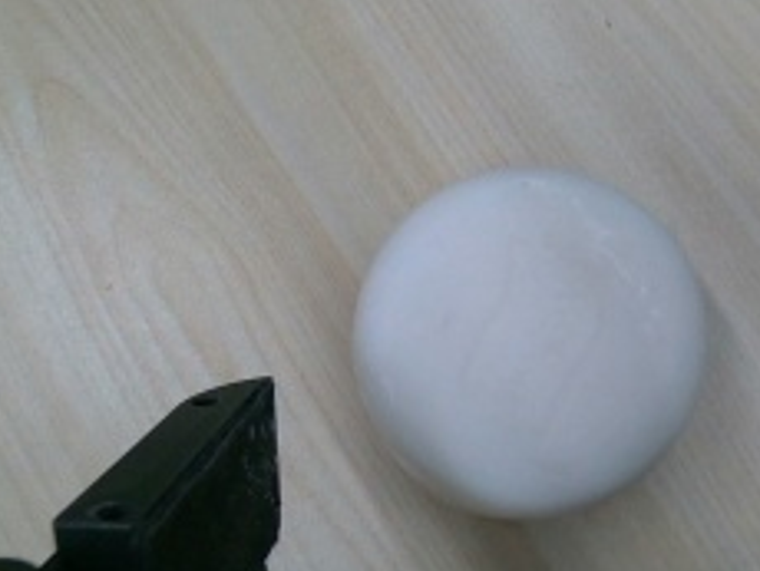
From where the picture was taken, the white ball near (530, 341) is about 12.6 centimeters away.
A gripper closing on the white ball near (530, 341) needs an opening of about 6.3 centimeters.
